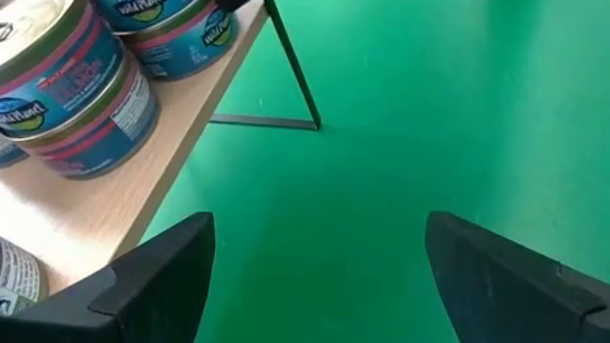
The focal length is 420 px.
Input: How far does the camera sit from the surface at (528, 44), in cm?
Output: About 40.7 cm from the camera.
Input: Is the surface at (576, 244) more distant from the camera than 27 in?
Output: no
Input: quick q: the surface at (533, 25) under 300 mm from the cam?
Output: no
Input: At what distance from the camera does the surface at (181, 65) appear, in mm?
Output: That's 273 mm.
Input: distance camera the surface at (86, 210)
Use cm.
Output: Close to 23.5 cm.
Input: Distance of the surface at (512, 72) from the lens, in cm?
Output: Depth: 39.3 cm.
